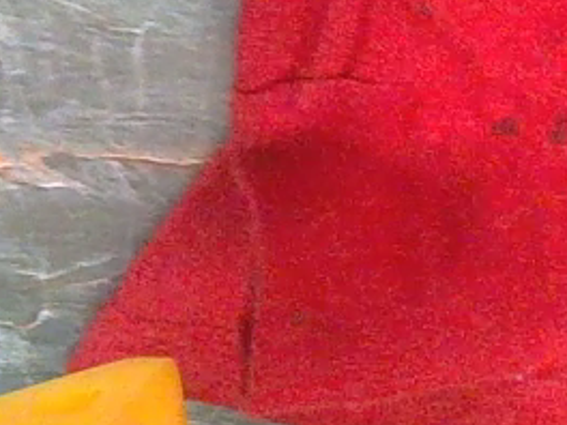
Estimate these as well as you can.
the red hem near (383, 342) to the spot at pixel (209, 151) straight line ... 5 centimetres
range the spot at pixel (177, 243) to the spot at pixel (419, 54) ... 6 centimetres
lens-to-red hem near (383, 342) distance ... 16 centimetres
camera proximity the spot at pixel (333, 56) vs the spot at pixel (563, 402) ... The spot at pixel (333, 56)
